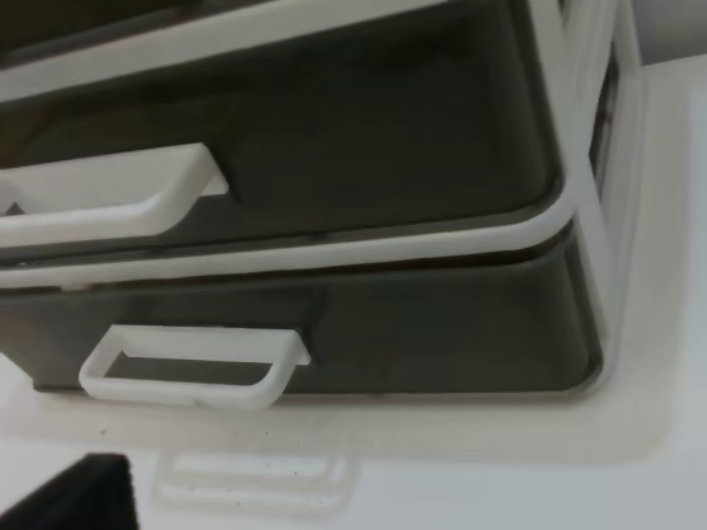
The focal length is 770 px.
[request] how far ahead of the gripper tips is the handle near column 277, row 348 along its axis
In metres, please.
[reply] About 0.208m along the axis.
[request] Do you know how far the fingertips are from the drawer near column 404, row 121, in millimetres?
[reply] The drawer near column 404, row 121 is 145mm away.
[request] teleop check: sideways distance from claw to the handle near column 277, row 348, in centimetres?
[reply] 5.5cm to the left, more or less.
